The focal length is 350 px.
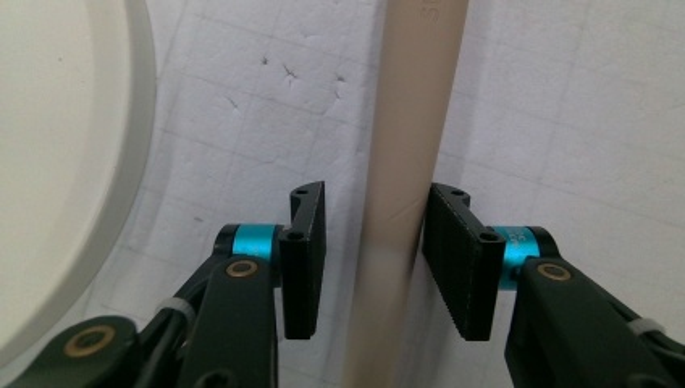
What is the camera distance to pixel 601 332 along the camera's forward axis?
5.2 cm

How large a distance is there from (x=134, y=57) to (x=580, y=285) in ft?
0.417

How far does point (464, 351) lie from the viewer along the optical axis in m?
0.107

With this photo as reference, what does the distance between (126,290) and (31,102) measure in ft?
0.205

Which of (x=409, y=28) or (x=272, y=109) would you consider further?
(x=272, y=109)

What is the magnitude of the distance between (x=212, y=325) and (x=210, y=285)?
10mm

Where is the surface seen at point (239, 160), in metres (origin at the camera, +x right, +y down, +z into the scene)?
(-0.033, -0.011, 0.111)

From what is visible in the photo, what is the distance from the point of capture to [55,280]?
0.329ft

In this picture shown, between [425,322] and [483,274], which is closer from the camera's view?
[483,274]

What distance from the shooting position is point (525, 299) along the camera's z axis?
64 millimetres

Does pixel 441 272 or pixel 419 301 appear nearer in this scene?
pixel 441 272

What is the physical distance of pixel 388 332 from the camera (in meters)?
0.088

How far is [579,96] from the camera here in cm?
11.0

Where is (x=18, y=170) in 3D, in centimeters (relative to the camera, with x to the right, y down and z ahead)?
(-9.5, -0.7, 10.2)

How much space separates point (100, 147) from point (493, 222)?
0.120m

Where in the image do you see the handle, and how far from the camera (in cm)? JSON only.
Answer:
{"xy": [404, 162], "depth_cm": 8.5}

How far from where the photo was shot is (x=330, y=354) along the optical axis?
108 millimetres

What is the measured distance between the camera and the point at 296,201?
0.087 meters
